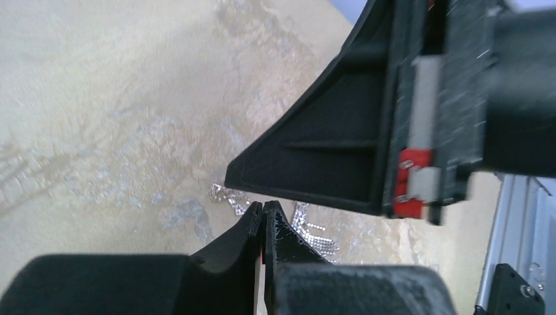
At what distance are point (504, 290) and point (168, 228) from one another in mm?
360

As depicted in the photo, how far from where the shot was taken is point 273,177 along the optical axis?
12.5 centimetres

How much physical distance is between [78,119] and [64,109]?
12mm

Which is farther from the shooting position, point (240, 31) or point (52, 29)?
point (240, 31)

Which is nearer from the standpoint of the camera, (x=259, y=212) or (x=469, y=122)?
(x=469, y=122)

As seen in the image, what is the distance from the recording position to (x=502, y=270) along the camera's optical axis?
0.322 meters

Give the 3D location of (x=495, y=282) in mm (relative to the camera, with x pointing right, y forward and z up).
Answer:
(242, 317, -139)

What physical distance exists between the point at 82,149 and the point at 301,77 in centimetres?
21.9

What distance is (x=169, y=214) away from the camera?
0.676 feet

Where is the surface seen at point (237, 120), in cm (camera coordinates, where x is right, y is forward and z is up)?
(-4.2, 26.1, 3.7)

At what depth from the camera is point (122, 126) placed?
21.5 centimetres

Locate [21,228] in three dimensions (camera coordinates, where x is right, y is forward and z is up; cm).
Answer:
(-15.7, 16.8, -4.1)

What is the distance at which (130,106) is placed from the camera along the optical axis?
0.224 metres

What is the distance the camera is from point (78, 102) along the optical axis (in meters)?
0.208

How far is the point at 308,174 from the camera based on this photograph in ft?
0.383

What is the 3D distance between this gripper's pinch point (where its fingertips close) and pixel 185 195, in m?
0.095

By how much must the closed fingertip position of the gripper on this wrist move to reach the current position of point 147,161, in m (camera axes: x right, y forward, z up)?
(-0.095, 0.065, 0.024)

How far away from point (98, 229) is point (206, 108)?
0.414 ft

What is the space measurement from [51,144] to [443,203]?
23.4 cm

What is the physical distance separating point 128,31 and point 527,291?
505 mm

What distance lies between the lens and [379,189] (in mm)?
91

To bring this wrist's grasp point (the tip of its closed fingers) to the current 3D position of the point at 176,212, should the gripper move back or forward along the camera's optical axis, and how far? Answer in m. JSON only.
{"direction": "forward", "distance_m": 0.060}

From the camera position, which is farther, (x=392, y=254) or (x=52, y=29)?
(x=392, y=254)

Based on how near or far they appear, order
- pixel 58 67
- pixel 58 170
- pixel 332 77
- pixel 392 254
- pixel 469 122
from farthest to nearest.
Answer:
1. pixel 392 254
2. pixel 58 67
3. pixel 58 170
4. pixel 332 77
5. pixel 469 122

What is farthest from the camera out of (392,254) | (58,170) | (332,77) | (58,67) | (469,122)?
(392,254)

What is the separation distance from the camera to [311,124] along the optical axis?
121 millimetres

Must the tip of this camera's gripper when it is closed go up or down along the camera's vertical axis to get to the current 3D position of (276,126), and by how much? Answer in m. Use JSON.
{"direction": "up", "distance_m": 0.040}
